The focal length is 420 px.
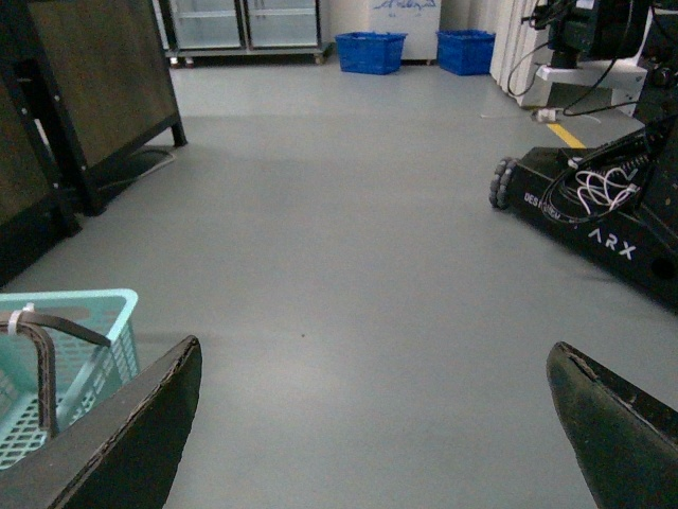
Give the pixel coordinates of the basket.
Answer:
(118,308)

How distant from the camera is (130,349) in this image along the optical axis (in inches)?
26.80

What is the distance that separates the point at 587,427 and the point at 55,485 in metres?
0.094

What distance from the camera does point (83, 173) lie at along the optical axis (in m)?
1.283

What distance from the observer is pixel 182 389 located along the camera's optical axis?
87mm

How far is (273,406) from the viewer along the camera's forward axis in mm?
713

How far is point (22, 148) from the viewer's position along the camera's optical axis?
1.051 m

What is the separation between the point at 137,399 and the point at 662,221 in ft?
3.364

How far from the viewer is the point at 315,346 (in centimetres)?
82.2

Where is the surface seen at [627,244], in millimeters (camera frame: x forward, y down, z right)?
(914, -33, 632)

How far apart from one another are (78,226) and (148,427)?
1.399 m

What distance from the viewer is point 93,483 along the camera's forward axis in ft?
0.205

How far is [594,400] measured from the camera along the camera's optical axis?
0.083 metres

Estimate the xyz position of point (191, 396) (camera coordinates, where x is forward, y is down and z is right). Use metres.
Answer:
(0.092, 0.030, -0.032)
